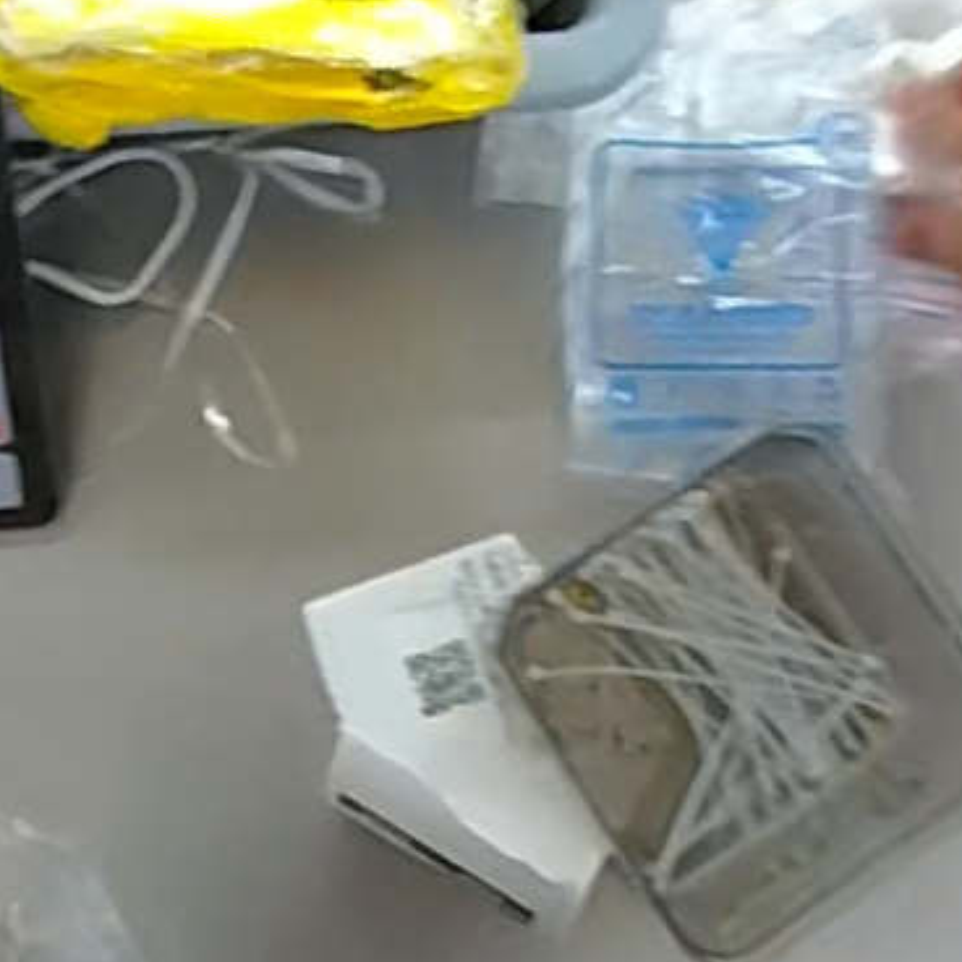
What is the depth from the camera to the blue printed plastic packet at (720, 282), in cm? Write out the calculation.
Edge pixels: (673, 137), (673, 482)
Physical size parallel to the image plane ≈ 11.3 cm
Size in pixels = 482 - 137 = 345 px
Focal length ≈ 1550 px
Depth = focal length · physical size / size in pixels = 1550 · 11.3 / 345 = 50.8 cm
